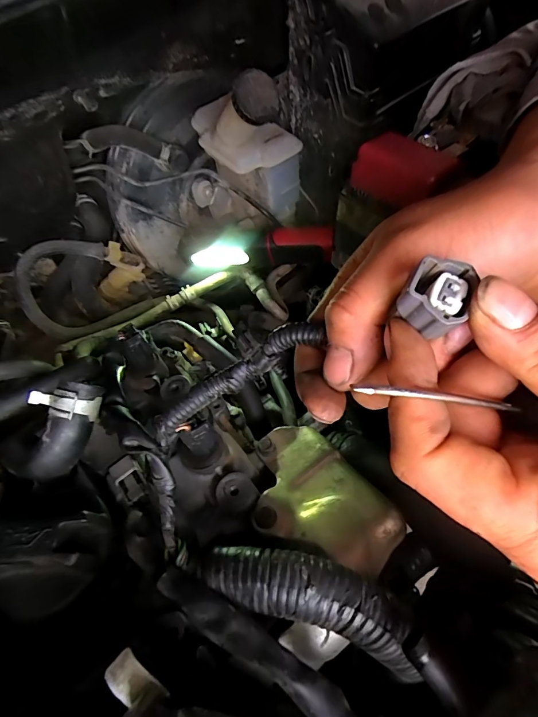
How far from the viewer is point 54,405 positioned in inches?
6.93

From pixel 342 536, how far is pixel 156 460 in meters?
0.11

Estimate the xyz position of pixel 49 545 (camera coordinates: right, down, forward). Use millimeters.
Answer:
(-102, 86, 178)

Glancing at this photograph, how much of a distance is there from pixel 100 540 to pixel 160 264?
37.7 cm

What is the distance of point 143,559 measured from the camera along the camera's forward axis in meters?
0.19

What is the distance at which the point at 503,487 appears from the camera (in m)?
0.11

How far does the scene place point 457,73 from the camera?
288 millimetres

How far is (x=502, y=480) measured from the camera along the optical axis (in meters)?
0.11

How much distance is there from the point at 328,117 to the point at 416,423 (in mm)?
304

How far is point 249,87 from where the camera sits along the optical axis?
0.27 metres

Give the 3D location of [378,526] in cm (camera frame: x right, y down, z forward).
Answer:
(6.3, 9.7, 22.2)

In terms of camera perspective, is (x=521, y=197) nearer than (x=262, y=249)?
Yes

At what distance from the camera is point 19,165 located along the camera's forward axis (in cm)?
34.7

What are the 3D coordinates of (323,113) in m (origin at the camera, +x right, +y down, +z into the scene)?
(0.046, -0.208, 0.326)

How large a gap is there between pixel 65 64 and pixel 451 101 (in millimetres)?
267

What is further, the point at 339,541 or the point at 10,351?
the point at 10,351

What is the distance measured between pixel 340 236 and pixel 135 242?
29.2 centimetres

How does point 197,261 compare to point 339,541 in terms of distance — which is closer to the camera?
point 339,541

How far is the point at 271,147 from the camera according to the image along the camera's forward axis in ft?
1.11

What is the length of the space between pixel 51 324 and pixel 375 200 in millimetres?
323

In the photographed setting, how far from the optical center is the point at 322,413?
0.15 m

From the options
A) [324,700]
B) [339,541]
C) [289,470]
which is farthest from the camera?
[289,470]

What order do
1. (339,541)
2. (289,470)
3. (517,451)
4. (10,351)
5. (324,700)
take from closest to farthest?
1. (517,451)
2. (324,700)
3. (339,541)
4. (289,470)
5. (10,351)
